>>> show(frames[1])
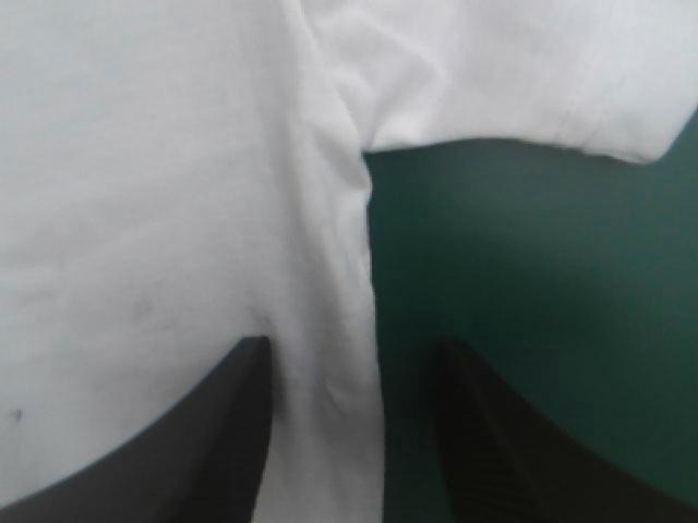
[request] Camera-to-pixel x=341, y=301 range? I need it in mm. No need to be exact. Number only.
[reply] 119
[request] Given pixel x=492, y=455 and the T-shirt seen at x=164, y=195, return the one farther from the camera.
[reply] T-shirt seen at x=164, y=195
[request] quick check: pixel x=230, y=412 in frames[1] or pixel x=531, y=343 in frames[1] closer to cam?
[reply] pixel x=230, y=412 in frames[1]
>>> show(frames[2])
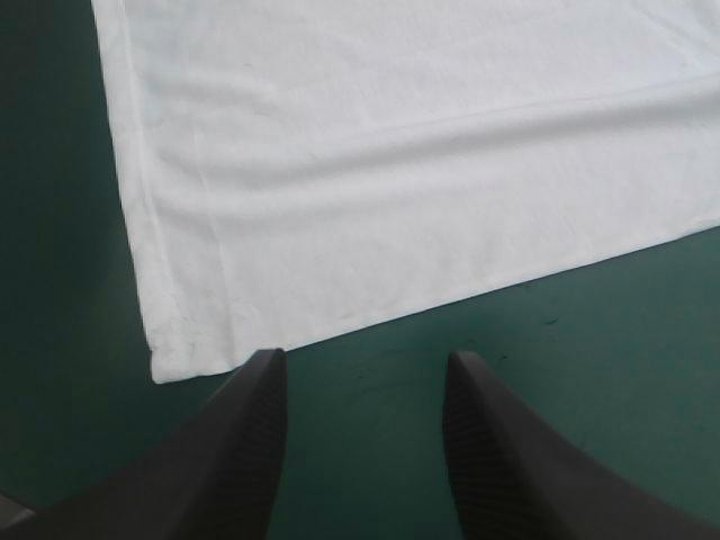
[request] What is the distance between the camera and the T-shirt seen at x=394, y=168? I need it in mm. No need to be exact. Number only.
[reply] 326
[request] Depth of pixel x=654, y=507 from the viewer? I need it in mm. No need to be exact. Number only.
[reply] 67
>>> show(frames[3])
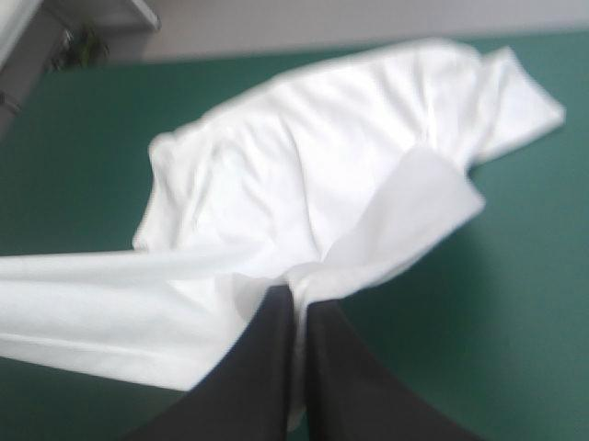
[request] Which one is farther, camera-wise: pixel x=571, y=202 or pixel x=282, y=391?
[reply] pixel x=571, y=202
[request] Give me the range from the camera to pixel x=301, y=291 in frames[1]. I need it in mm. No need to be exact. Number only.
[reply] 120
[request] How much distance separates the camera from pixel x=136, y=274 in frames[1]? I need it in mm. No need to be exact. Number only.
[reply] 121
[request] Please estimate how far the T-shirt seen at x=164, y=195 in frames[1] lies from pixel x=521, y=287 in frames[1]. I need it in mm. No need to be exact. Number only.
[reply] 80
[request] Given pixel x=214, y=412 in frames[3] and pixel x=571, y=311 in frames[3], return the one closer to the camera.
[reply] pixel x=214, y=412 in frames[3]
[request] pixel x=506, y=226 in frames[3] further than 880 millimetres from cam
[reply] No.
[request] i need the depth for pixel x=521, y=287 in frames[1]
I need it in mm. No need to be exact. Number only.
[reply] 118
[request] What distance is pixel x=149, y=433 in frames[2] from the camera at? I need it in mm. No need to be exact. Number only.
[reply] 332
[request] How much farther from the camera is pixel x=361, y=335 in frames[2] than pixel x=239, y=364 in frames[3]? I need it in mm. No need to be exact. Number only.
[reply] 237
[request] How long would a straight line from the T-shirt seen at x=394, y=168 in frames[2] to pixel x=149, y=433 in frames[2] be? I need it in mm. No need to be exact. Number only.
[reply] 214
